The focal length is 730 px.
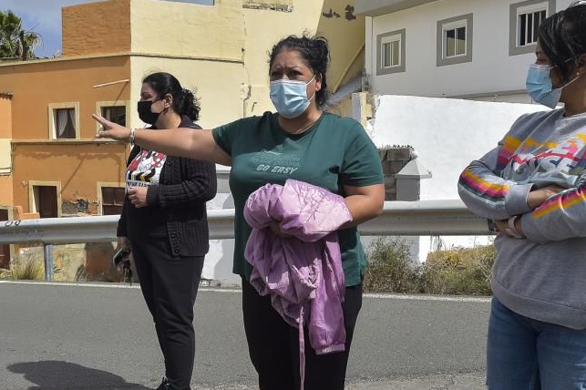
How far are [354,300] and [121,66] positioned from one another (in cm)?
2324

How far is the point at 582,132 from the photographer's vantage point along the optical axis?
7.82ft

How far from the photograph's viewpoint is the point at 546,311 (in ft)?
7.71

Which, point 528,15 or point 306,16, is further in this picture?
point 306,16

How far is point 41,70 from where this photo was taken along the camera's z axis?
88.0ft

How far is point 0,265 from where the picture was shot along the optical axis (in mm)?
16347

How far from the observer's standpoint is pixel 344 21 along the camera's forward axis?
30.5m

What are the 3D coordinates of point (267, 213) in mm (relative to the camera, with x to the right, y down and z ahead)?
(-96, 68, 2642)

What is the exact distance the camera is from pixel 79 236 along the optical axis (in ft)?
29.2

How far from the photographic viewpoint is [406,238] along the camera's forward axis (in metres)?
10.1

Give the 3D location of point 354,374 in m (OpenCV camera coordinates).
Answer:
(0.39, 1.15, 4.70)

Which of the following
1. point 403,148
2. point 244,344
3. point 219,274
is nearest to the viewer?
point 244,344

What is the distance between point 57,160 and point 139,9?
6571 millimetres

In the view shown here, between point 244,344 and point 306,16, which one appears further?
point 306,16

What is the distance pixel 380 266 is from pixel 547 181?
18.2 feet

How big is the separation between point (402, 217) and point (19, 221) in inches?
203

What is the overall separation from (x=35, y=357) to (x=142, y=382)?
104 centimetres

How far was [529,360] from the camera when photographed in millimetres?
2491

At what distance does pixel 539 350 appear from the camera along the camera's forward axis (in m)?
2.44

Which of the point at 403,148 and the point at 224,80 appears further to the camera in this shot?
the point at 224,80

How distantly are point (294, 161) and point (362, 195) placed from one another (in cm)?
29

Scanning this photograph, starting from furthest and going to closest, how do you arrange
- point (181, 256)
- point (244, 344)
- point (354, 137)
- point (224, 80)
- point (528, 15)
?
point (224, 80) → point (528, 15) → point (244, 344) → point (181, 256) → point (354, 137)

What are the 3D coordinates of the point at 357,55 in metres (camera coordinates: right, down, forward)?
(2.57, -5.71, 30.60)
